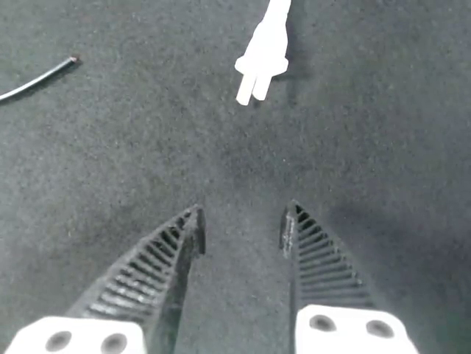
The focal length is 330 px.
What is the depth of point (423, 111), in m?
0.139
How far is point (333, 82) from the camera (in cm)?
14.6
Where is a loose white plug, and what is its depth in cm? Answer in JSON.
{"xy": [263, 56], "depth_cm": 14.1}
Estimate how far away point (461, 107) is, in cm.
13.7
